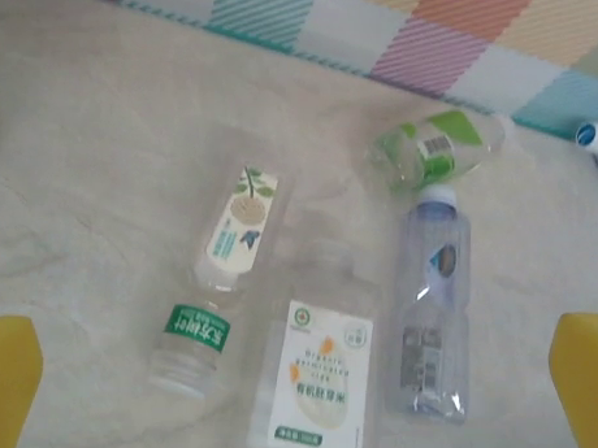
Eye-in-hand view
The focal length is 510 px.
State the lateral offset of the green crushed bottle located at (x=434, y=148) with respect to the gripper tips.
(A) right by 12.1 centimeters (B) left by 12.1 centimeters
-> A
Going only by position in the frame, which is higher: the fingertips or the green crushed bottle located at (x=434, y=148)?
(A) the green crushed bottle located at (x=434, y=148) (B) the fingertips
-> A
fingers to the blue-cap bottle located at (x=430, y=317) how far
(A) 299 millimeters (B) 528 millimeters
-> A
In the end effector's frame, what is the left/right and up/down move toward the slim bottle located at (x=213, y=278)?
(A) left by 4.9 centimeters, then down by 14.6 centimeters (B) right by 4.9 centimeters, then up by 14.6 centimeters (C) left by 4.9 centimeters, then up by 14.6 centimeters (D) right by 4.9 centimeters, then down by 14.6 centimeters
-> A
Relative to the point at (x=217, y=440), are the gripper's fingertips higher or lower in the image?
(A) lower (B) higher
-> B
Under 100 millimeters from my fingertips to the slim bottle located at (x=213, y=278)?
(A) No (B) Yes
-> A
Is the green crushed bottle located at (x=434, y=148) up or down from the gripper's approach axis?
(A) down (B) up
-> A
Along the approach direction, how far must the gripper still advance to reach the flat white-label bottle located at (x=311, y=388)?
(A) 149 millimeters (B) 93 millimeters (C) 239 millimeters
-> A
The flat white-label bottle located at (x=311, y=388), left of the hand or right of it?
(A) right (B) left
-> A
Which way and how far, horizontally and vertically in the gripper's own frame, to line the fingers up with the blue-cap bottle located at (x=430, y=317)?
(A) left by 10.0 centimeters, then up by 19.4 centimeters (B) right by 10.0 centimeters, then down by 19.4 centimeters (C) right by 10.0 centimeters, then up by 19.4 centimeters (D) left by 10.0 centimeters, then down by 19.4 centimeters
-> B
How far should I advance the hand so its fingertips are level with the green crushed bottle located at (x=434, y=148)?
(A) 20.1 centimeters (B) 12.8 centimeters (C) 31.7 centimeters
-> C
